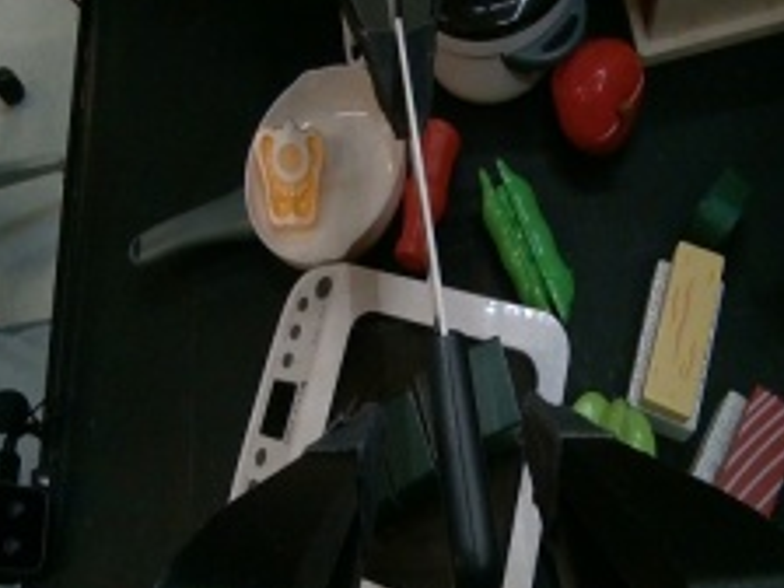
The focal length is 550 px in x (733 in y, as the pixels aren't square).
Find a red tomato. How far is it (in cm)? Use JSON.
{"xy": [589, 89], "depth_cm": 34.3}
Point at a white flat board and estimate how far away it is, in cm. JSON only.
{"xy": [397, 561], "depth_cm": 29.2}
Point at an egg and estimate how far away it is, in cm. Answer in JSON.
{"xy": [320, 166], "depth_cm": 39.3}
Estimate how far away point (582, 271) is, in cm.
35.3
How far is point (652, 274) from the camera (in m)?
0.343
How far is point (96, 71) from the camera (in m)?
0.498
